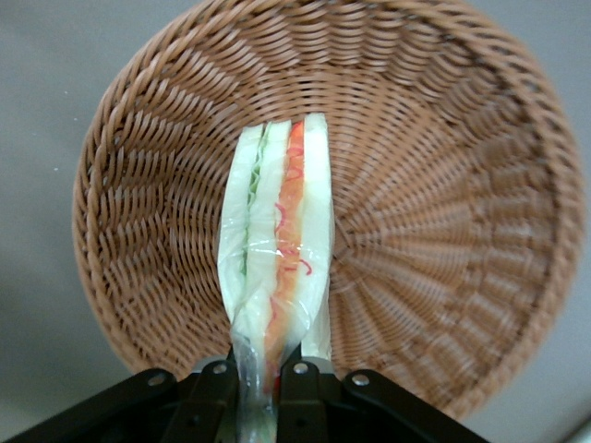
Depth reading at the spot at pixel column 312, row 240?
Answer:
~15.0 centimetres.
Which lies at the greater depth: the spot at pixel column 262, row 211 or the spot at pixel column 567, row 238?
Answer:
The spot at pixel column 567, row 238.
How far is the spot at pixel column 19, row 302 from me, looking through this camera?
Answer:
~27.6 centimetres.
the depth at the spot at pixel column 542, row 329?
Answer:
~21.5 centimetres.
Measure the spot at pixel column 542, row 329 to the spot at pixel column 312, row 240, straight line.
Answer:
~16.6 centimetres.
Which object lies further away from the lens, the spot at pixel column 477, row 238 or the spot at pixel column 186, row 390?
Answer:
The spot at pixel column 477, row 238.
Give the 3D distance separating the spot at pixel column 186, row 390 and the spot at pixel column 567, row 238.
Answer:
~21.1 centimetres.
